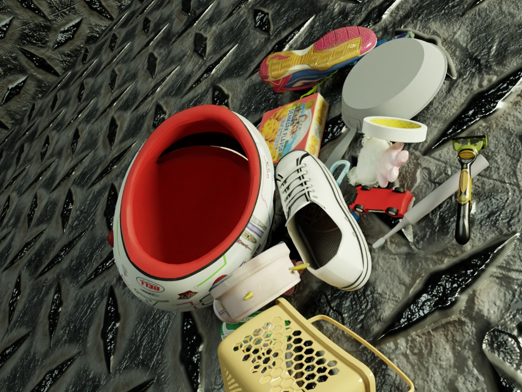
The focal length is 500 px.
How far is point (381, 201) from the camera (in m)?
0.699
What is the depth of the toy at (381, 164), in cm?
74.3
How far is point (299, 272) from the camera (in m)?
0.739
